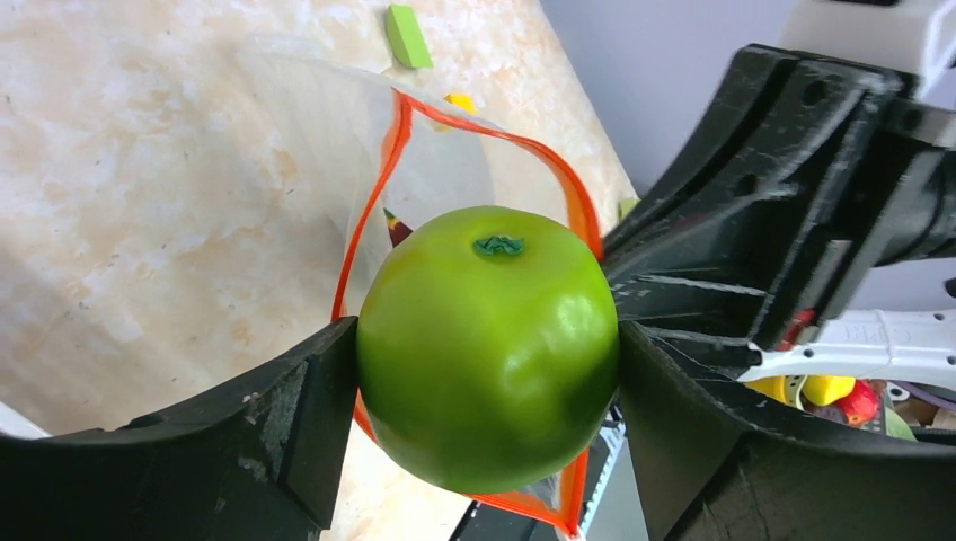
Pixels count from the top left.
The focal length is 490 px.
Operator: The green fruit near <489, 346> is how far from the camera? Answer in cm.
Robot: approximately 10.8 centimeters
Operator: Determine the physical width of the green fruit near <489, 346>. Answer in cm.
Robot: approximately 6.7 centimeters
